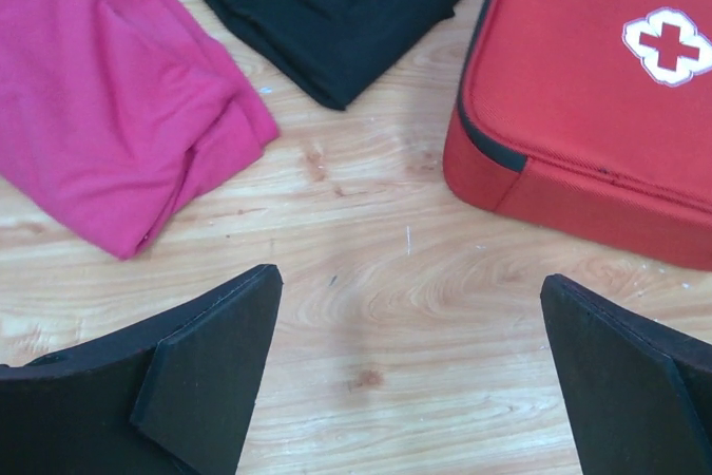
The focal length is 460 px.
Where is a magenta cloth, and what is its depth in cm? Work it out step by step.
Position in the image: (112, 113)
Edge pixels: (4, 177), (181, 4)
Apparent span = √((181 − 4)² + (177 − 4)²) = 248 px
Real span ≈ 19.4 cm
Depth = focal length × real span ÷ apparent span = 460 × 19.4 ÷ 248 = 36.0 cm
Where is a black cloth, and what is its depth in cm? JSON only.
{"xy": [332, 21], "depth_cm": 38.8}
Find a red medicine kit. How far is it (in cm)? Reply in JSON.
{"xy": [647, 136], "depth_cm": 28.3}
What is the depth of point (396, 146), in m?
0.372
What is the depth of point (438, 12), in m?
0.401
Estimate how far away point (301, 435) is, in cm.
30.5
